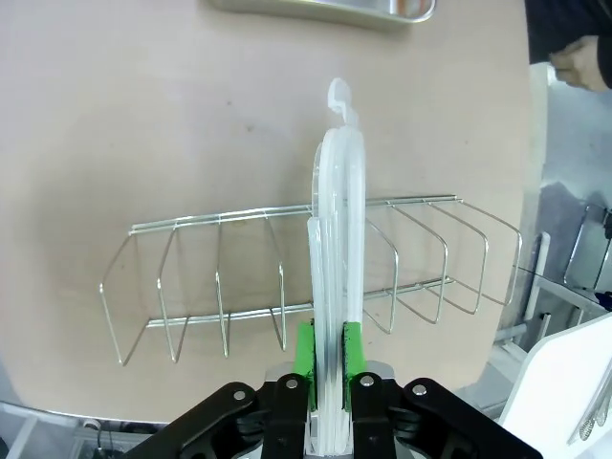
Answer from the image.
- Which is nearest the camera out of the spot at pixel (261, 34) and the spot at pixel (38, 424)? Tell me briefly.
- Closer: the spot at pixel (261, 34)
- Judging from the image, how far is the spot at pixel (49, 181) from the spot at pixel (380, 424), in millimetres? Tell me briefly.
- Straight line: 305 millimeters.
- what is distance of the spot at pixel (380, 424) to the camera
(in millimetres) Answer in a sentence.
- The depth is 82 millimeters.
